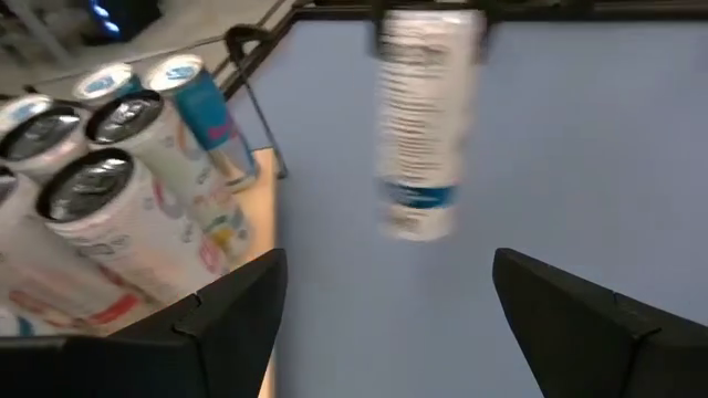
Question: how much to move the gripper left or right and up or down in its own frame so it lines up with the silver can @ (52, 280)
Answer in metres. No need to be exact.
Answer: The sideways and vertical offset from the gripper's axis to the silver can @ (52, 280) is 0.20 metres left and 0.07 metres down.

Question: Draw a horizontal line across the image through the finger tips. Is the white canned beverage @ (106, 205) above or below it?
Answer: In the image, the white canned beverage @ (106, 205) is above the finger tips.

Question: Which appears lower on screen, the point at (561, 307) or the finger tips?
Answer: The point at (561, 307) is lower in the 2D image.

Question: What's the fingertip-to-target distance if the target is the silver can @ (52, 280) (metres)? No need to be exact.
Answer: About 0.23 metres straight-line.

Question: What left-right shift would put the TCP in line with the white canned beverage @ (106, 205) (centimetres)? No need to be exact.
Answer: For the white canned beverage @ (106, 205): 14 centimetres left.

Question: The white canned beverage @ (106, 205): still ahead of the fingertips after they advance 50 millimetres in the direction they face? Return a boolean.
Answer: True

